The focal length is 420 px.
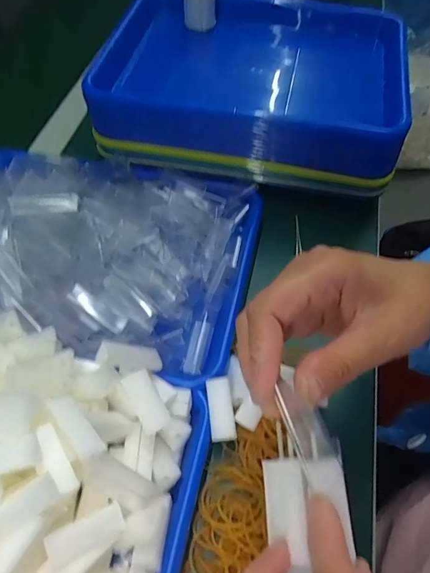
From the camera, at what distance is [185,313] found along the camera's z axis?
1.254 ft

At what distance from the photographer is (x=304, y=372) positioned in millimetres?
189

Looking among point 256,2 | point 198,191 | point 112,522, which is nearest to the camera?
point 112,522

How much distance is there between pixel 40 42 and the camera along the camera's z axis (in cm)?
166.0

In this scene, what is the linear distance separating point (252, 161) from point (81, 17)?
1280 millimetres

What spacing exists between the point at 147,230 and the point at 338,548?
0.975 ft

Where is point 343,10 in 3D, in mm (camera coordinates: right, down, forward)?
(156, -334, 537)

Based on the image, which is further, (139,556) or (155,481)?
(155,481)

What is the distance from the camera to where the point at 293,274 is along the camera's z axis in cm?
20.1

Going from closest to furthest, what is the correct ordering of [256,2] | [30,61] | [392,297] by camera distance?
[392,297]
[256,2]
[30,61]

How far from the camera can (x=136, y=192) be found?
17.21 inches

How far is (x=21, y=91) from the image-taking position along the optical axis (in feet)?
5.917

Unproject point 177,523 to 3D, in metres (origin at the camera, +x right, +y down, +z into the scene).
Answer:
(-0.026, 0.163, 0.280)

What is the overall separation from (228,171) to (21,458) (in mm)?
349

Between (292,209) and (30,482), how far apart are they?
389mm

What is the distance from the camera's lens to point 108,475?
10.08 inches

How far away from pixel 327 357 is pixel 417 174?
1.681m

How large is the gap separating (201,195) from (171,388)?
213 millimetres

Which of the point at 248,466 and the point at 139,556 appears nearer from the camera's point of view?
the point at 139,556

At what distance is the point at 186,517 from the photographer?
0.932 ft

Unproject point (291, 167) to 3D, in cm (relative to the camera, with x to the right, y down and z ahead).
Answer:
(8.1, -12.3, 45.2)

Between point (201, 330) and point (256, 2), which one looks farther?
point (256, 2)

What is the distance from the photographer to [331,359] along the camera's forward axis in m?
0.194
